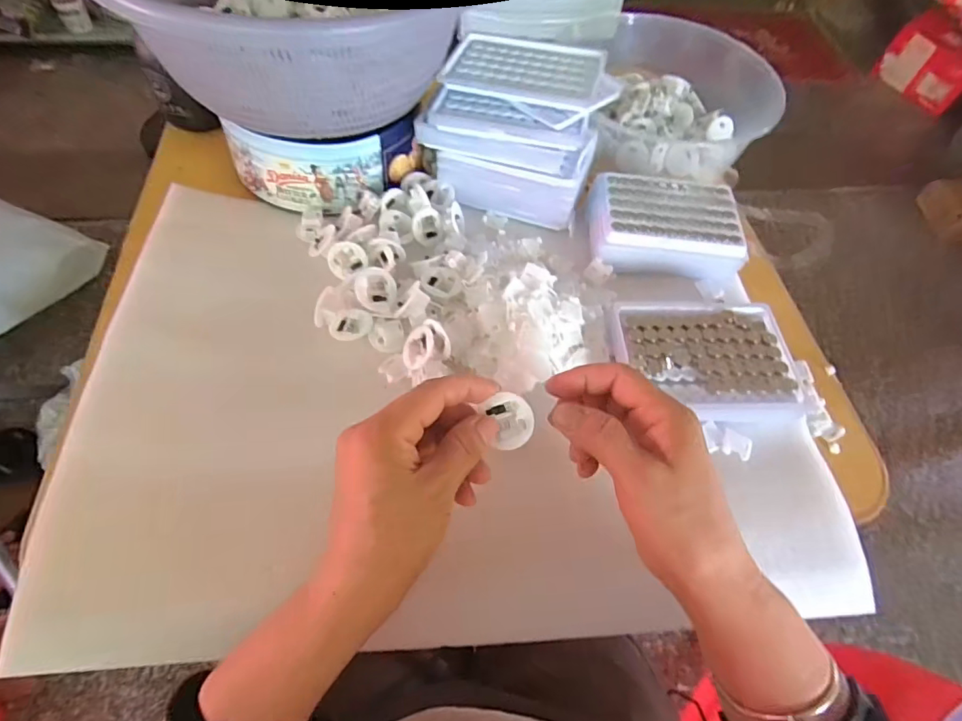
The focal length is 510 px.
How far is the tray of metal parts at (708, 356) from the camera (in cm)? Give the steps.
Opposite edges: (617, 361), (794, 361)
Actual span ≈ 13.5 cm
Span in the image = 794 - 617 = 177 px
Depth = focal length · actual span / span in the image = 510 · 13.5 / 177 = 38.9 cm
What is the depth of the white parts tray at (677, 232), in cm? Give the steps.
Opposite edges: (588, 219), (744, 235)
Actual span ≈ 14.4 cm
Span in the image = √((744 - 588)² + (235 - 219)²) = 157 px
Depth = focal length · actual span / span in the image = 510 · 14.4 / 157 = 46.8 cm
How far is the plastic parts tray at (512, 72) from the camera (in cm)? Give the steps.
Opposite edges: (447, 60), (599, 82)
Actual span ≈ 13.3 cm
Span in the image = √((599 - 447)² + (82 - 60)²) = 154 px
Depth = focal length · actual span / span in the image = 510 · 13.3 / 154 = 44.0 cm
